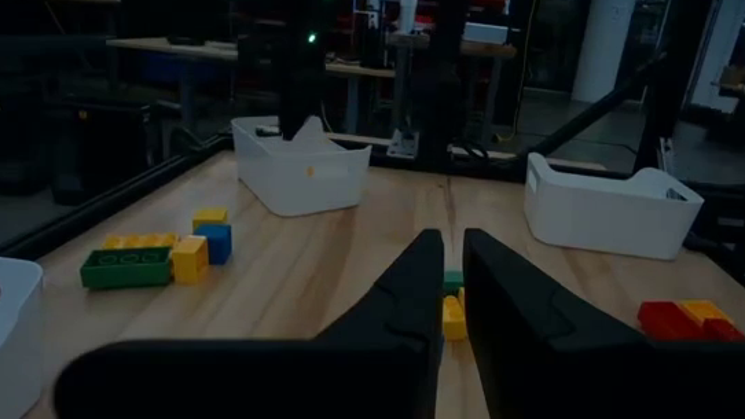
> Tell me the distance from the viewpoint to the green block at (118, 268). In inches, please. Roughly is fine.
15
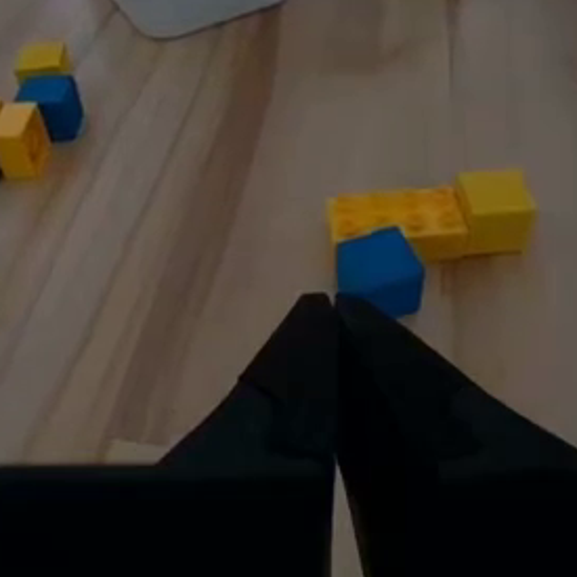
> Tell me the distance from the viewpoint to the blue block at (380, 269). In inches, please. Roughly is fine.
12
